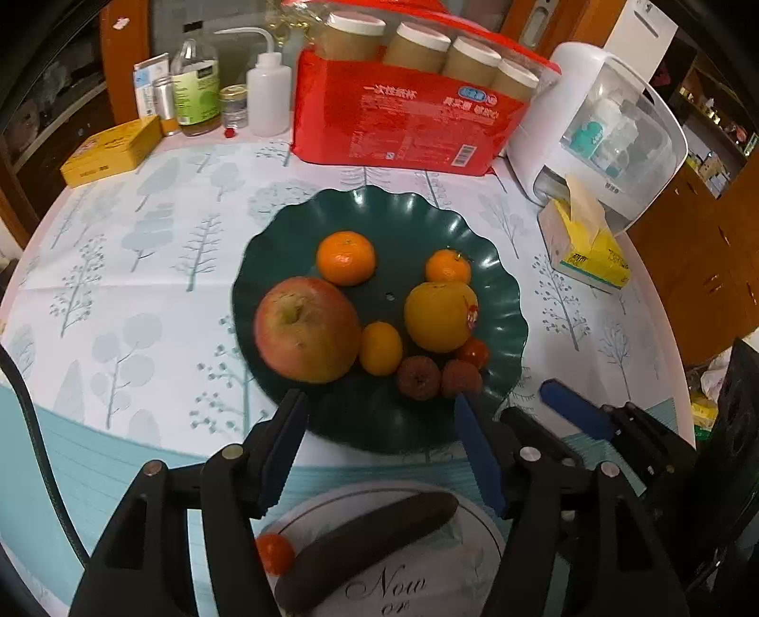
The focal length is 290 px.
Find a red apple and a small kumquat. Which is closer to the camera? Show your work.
Red apple: pixel (306, 330), depth ≈ 15.6 cm
Small kumquat: pixel (380, 347), depth ≈ 19.3 cm
Comparison: 15.6 < 19.3
Answer: red apple
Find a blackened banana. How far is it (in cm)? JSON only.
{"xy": [365, 545], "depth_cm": 13.5}
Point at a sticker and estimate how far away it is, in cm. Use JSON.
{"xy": [473, 316], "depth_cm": 19.6}
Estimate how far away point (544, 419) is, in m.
0.228
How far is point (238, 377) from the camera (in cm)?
19.5
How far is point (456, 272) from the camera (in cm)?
23.5
